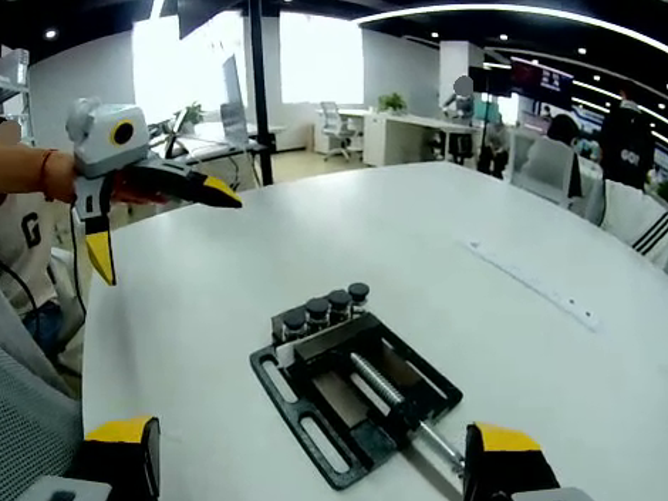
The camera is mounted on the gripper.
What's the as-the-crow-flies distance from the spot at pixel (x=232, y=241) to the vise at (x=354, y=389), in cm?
35.1
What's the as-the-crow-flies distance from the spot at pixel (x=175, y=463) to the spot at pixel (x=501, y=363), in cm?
31.9
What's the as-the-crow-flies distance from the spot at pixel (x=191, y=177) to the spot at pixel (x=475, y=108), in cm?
417.3
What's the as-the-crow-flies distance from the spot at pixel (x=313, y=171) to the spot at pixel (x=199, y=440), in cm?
376.9
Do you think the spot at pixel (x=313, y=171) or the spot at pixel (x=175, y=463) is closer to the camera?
spot at pixel (x=175, y=463)
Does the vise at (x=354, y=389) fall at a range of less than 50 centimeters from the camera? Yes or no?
Yes
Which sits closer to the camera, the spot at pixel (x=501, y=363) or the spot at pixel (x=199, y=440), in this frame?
spot at pixel (x=199, y=440)
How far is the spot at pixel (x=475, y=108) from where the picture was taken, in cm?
340.4
